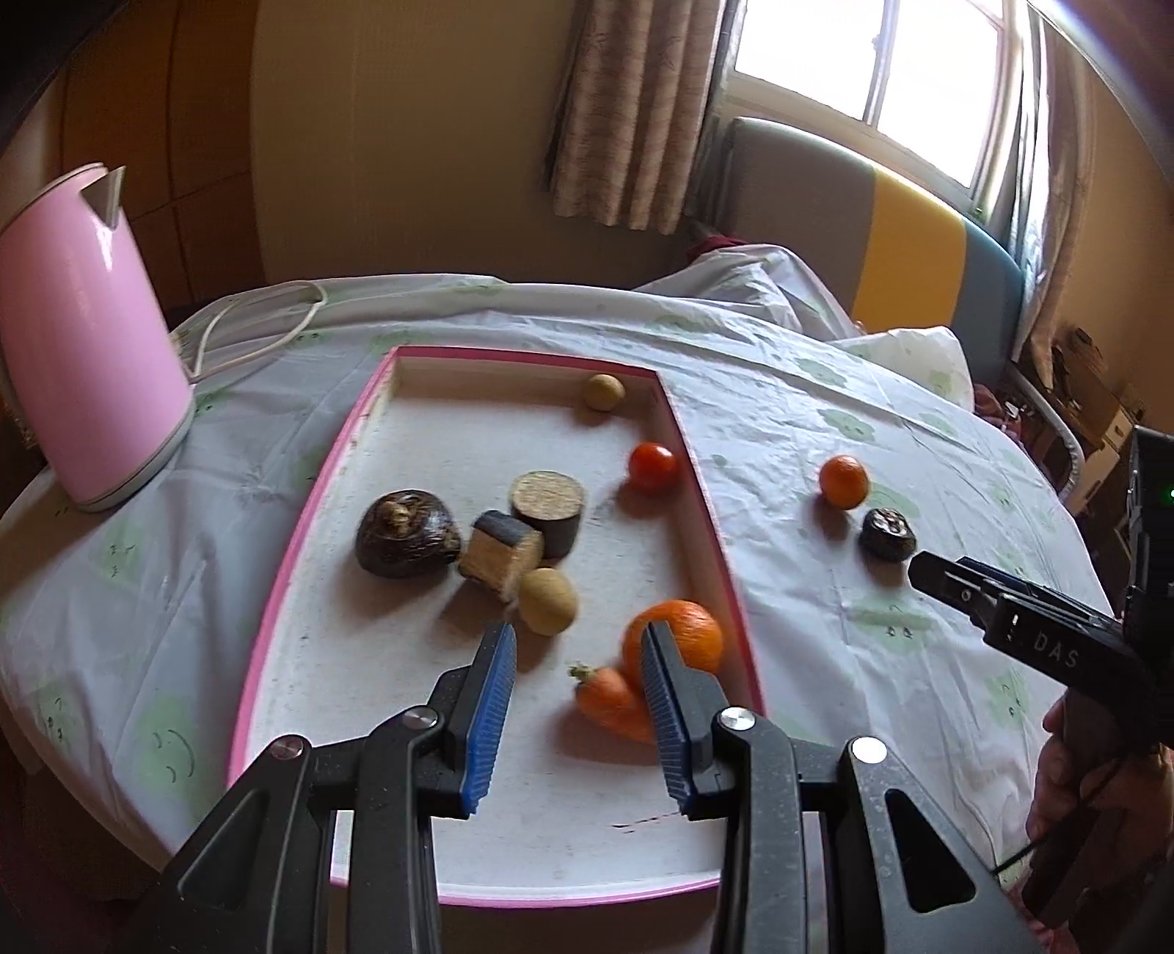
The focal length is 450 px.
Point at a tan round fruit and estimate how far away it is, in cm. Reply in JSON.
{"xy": [547, 601], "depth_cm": 17.4}
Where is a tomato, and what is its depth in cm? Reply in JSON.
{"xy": [652, 466], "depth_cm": 24.4}
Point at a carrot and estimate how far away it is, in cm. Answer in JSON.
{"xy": [608, 700], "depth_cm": 15.1}
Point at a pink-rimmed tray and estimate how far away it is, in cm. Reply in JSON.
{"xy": [308, 514], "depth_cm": 17.3}
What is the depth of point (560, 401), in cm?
30.2
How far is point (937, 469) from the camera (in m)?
0.345
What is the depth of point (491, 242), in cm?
111.8
